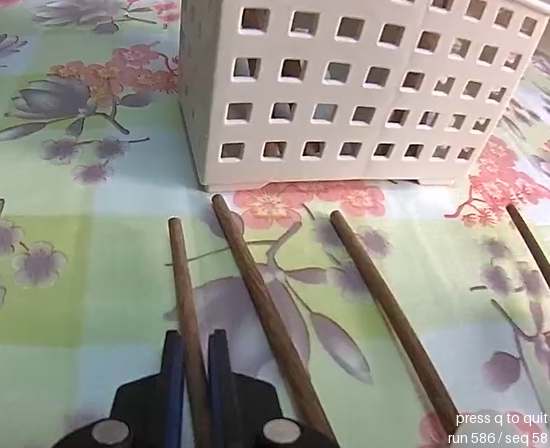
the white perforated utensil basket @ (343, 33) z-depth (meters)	0.145
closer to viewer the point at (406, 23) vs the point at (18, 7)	point at (406, 23)
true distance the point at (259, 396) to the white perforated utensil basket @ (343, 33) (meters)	0.118
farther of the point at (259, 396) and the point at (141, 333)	point at (141, 333)
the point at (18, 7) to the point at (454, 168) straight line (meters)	0.339
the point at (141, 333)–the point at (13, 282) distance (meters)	0.050
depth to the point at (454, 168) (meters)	0.215
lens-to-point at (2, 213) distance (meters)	0.154
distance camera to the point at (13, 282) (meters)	0.136
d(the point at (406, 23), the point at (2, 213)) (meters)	0.170
